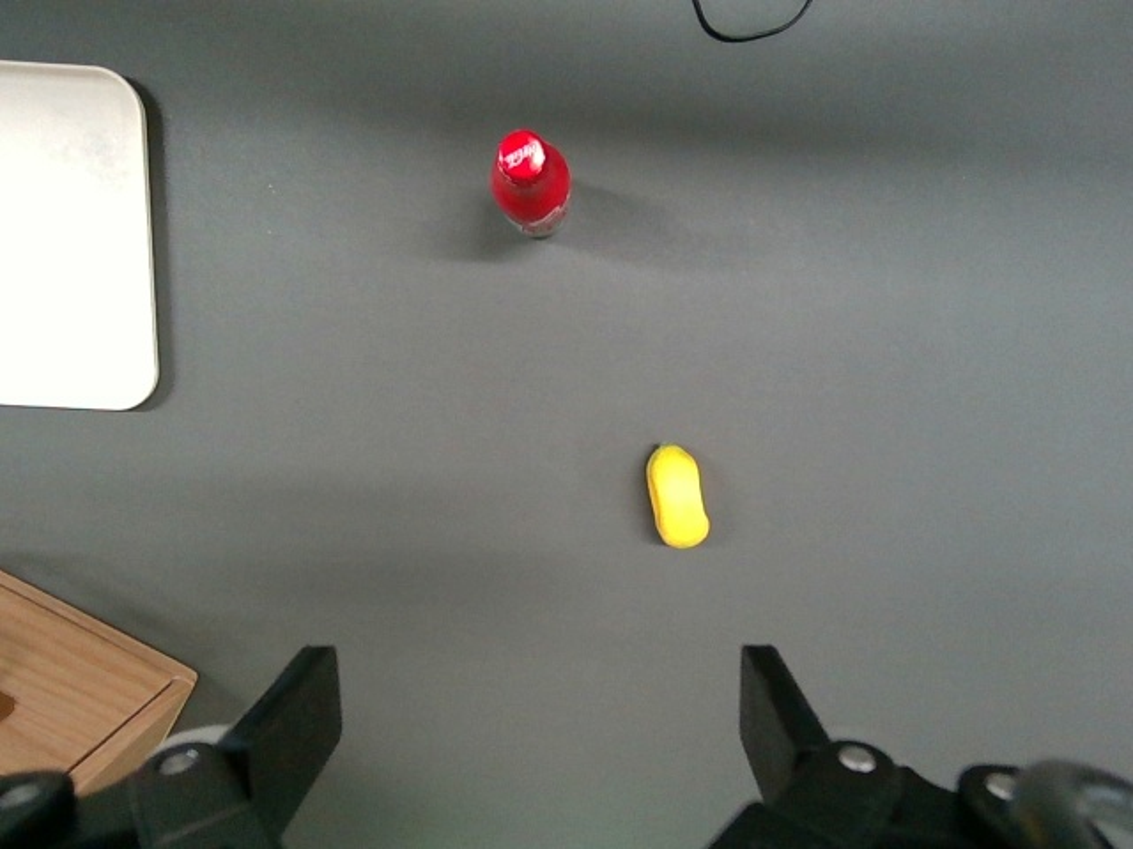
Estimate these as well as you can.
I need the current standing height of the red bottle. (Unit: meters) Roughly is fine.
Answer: Roughly 0.18 m.
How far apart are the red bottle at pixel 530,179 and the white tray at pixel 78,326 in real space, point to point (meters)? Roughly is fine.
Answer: Roughly 0.43 m.
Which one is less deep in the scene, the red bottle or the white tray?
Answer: The red bottle.
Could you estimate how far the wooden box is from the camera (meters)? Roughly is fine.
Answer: Roughly 0.52 m.
